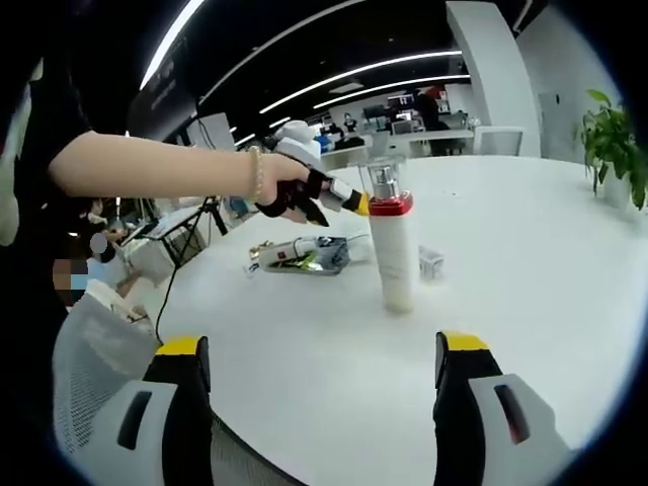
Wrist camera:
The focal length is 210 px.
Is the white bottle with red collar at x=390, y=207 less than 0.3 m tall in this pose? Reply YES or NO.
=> YES
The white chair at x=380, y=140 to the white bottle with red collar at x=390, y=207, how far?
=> 2.183 m
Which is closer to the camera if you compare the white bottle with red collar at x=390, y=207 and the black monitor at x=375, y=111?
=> the white bottle with red collar
